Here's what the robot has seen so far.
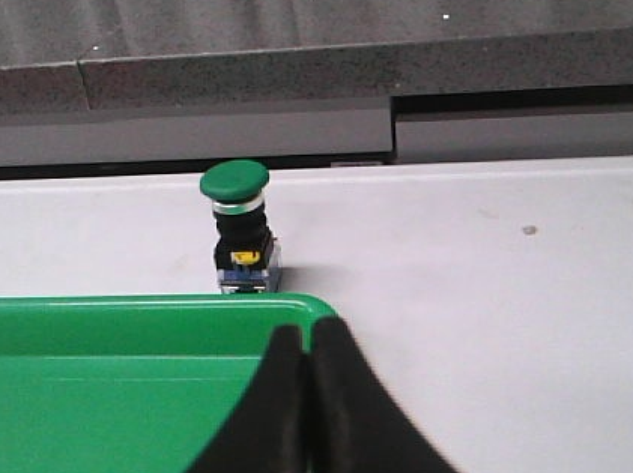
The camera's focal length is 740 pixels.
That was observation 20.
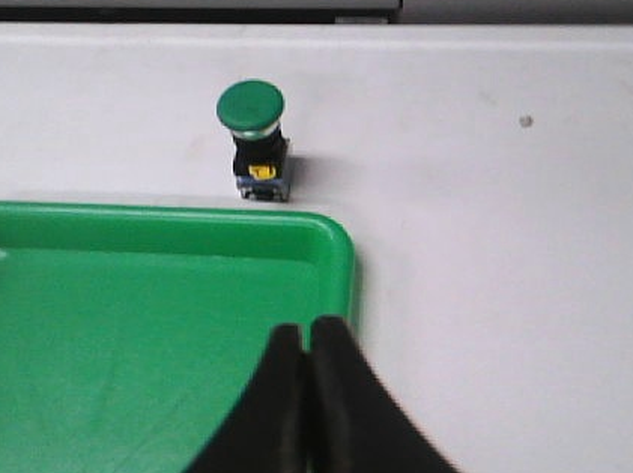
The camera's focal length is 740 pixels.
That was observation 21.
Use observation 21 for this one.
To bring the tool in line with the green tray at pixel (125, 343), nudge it left.
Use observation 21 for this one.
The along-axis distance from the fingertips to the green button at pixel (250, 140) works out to 11.9 inches.
